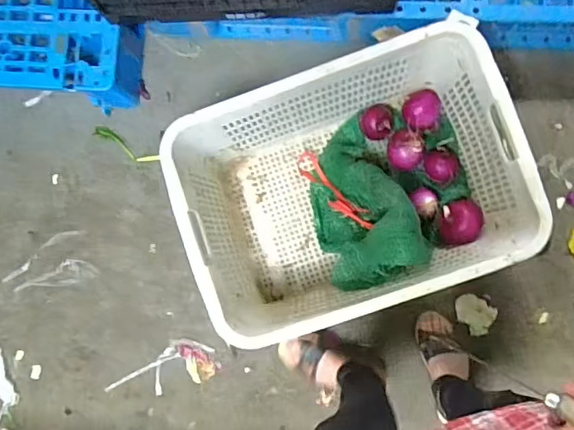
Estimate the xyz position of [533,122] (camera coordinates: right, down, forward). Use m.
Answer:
(0.531, -0.200, 1.120)

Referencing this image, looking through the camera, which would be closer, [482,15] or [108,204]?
[482,15]

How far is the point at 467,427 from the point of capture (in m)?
0.59

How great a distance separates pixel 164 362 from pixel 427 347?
57.5 cm

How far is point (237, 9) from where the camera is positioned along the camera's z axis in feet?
3.32

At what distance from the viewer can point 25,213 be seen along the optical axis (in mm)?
1217

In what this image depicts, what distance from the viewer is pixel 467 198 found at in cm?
106.6

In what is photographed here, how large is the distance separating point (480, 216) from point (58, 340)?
0.97 metres

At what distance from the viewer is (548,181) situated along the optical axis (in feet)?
3.64

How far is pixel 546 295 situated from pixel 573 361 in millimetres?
144

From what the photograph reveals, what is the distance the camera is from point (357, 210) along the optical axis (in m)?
1.06

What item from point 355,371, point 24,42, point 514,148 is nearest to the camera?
point 514,148

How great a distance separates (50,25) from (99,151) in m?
0.28

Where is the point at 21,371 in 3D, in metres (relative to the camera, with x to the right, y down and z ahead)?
(-0.605, 0.357, 1.176)

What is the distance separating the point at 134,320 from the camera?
1176 mm

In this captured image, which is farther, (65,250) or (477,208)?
(65,250)

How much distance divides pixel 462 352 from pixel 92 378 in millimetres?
813

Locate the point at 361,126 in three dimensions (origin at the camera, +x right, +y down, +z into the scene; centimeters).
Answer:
(16.2, -19.3, 112.8)

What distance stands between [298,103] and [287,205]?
8.95 inches

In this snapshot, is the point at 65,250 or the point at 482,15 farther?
the point at 65,250

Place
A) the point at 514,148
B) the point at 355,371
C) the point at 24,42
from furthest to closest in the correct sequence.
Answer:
the point at 24,42 → the point at 355,371 → the point at 514,148

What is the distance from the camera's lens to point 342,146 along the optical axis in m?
1.11

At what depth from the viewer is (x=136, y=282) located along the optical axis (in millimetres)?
1185
